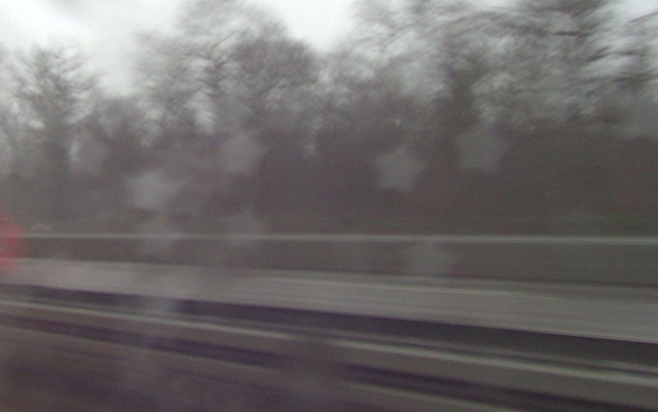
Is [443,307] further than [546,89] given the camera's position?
No

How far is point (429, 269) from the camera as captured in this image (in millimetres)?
3448

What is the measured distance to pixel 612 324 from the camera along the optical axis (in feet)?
11.9

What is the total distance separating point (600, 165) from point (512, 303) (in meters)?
30.5

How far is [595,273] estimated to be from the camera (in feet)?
10.2

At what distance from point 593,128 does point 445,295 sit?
30.6 metres

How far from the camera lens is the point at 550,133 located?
30.3 meters

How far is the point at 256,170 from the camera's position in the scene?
3803 cm

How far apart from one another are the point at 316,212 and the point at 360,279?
1.39 feet

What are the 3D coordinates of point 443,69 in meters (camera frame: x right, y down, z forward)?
(6.16, -7.41, 39.87)

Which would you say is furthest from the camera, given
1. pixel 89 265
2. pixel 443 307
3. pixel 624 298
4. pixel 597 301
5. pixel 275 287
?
pixel 89 265

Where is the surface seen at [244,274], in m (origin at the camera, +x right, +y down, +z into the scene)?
(-0.51, 0.40, 4.00)

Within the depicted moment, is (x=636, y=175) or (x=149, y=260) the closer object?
(x=149, y=260)

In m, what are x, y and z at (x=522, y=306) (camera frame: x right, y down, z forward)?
(0.89, 0.47, 3.42)

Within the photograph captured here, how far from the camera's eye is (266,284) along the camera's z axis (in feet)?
12.8

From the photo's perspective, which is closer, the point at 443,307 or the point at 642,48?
the point at 443,307

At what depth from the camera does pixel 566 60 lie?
26.8 metres

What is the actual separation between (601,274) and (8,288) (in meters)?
8.83

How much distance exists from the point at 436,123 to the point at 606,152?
23.5ft

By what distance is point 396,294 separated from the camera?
12.4ft

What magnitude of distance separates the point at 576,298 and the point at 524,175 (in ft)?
117

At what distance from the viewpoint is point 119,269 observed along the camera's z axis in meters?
4.56

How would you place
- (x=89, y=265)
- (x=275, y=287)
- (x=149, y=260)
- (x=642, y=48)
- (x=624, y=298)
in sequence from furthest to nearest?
(x=642, y=48) > (x=89, y=265) > (x=149, y=260) > (x=275, y=287) > (x=624, y=298)
